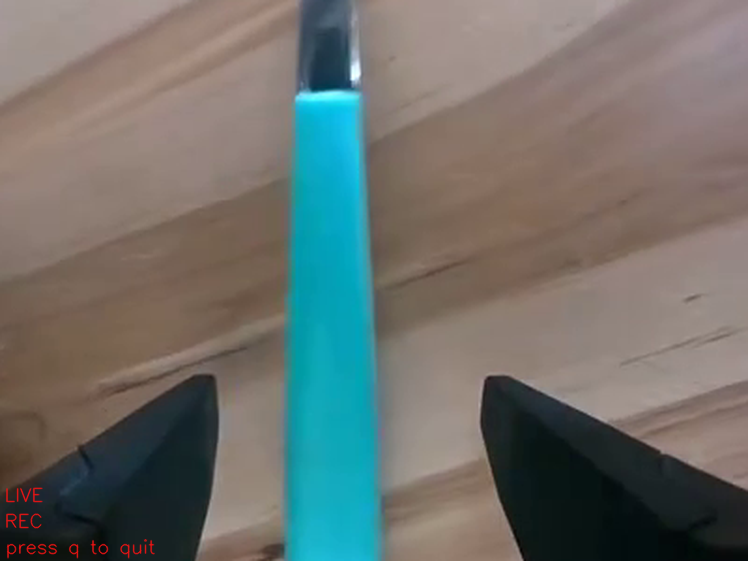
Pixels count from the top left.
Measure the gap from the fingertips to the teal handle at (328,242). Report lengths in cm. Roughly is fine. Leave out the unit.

3

